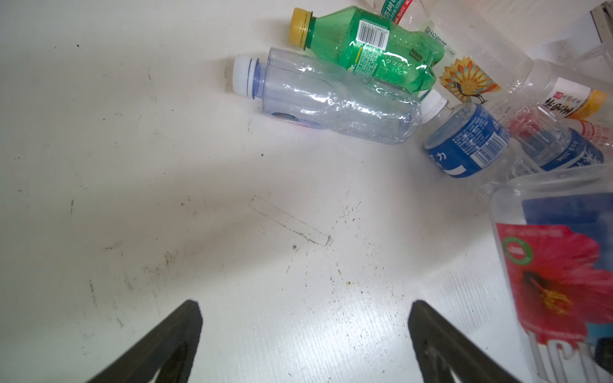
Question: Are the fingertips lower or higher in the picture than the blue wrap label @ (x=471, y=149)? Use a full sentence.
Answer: The fingertips are lower in the picture.

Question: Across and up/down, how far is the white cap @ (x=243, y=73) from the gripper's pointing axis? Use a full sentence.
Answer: The gripper should go 5.2 centimetres to the left and 9.0 centimetres up.

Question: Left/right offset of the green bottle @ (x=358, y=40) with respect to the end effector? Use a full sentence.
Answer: I need to move sideways to line up with the green bottle @ (x=358, y=40), and the move is 5.3 centimetres to the right.

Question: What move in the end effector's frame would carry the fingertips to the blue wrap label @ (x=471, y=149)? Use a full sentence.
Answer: Move 16.5 centimetres to the right, 2.8 centimetres up and 14.1 centimetres forward.

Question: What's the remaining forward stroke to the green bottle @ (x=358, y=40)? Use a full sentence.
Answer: The along-axis distance from the fingertips to the green bottle @ (x=358, y=40) works out to 17.8 centimetres.

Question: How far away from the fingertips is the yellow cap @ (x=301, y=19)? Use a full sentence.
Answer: The distance separating the yellow cap @ (x=301, y=19) from the fingertips is 23.4 centimetres.

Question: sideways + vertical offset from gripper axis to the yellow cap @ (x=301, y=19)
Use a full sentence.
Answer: The gripper should go 0.1 centimetres to the left and 13.4 centimetres up.

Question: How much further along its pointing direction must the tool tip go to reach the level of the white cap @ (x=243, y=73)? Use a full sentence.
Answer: In the gripper's forward direction, the gap from the tips to the white cap @ (x=243, y=73) measures 14.8 centimetres.

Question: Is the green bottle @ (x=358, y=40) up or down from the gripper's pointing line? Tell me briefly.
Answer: Move the gripper up.

